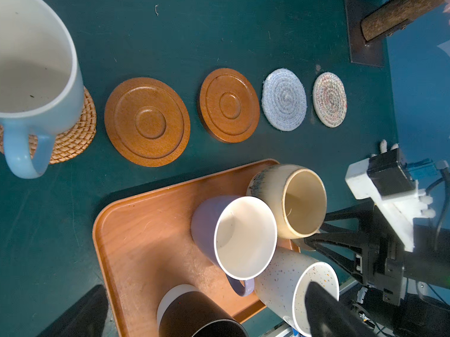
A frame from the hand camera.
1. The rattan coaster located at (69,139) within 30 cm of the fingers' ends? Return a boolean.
true
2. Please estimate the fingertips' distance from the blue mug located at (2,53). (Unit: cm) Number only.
21.9
